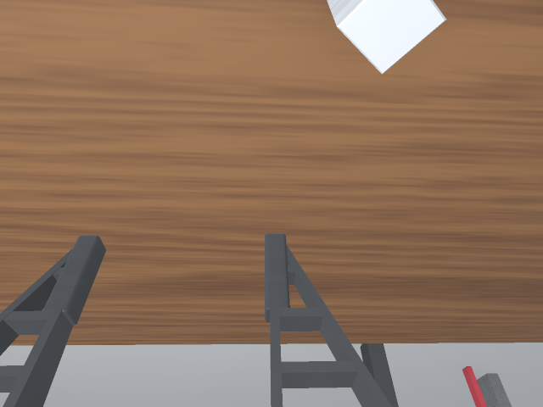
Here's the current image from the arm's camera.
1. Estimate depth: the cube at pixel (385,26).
146mm.
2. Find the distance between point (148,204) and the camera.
264mm.
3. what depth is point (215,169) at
241mm.
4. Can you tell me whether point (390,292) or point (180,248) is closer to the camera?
Point (180,248).
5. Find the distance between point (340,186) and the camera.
257mm.
